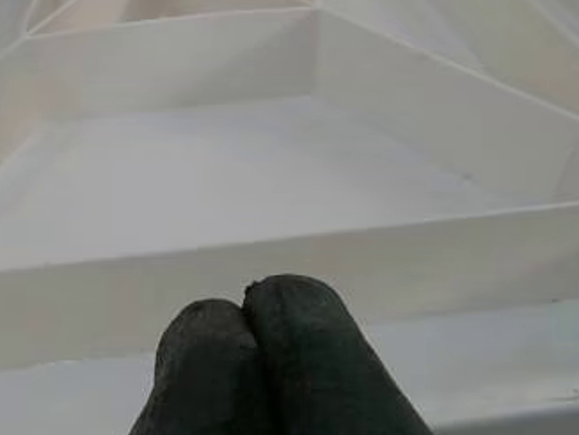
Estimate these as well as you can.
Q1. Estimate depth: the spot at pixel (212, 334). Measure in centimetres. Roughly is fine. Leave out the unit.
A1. 8

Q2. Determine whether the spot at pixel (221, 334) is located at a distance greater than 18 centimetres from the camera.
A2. No.

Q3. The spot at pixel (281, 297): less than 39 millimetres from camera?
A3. No.

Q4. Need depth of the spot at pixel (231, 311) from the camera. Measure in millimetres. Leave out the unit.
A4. 88

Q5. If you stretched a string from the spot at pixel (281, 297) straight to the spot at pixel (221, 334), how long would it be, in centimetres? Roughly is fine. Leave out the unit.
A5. 1

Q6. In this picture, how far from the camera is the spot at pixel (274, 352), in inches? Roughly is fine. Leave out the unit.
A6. 3

